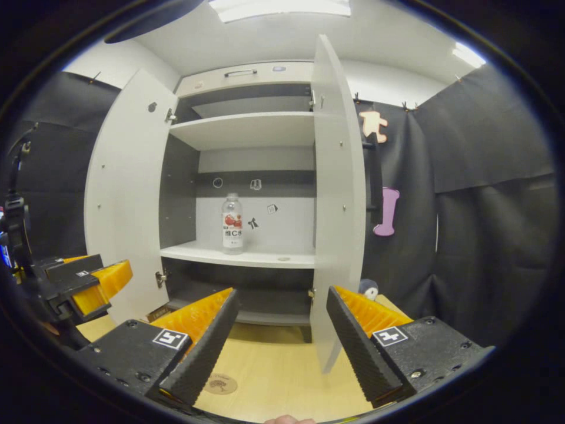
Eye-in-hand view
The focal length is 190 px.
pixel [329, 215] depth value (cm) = 33.3
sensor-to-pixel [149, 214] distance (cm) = 45.0
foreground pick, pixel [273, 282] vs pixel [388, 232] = pixel [273, 282]
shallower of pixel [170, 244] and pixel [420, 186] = pixel [170, 244]
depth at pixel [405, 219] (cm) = 92.2
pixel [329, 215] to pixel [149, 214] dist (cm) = 48.5
